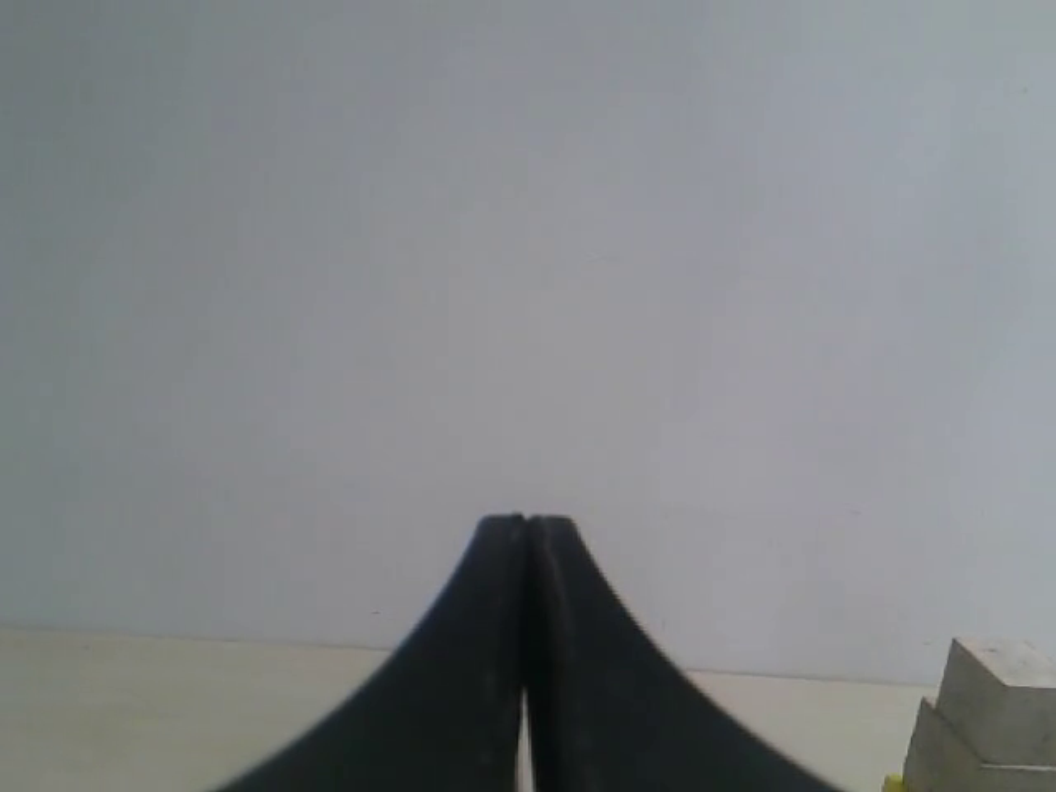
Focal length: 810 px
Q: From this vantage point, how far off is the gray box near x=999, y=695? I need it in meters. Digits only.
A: 0.350
